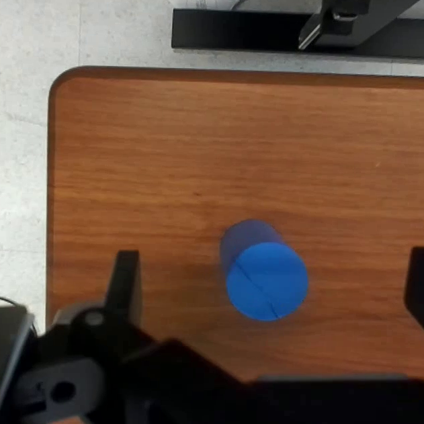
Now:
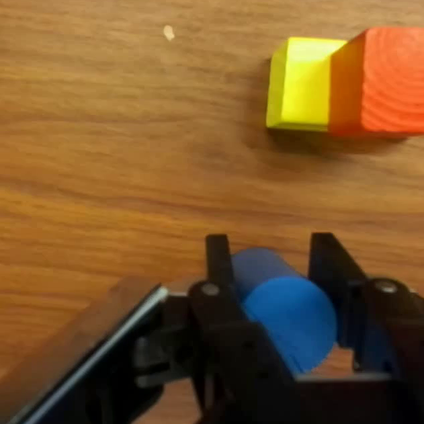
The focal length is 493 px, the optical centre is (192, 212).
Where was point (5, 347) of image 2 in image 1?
out of view
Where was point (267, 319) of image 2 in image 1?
on the gripper
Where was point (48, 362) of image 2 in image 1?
on the gripper
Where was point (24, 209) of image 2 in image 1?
hidden
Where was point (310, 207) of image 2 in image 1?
out of view
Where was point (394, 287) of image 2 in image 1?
on the gripper
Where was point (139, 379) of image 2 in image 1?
on the gripper
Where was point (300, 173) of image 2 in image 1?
out of view
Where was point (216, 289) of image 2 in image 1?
on the gripper
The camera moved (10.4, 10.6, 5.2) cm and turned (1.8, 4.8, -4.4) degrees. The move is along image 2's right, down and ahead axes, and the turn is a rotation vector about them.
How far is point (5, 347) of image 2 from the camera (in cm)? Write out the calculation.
Same point in image 1: out of view, so can't triangulate
Depth ≈ 21.2 cm
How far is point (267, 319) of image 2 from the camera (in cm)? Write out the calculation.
Same point in image 1: it moves with the camera, so can't triangulate
Depth ≈ 10.5 cm
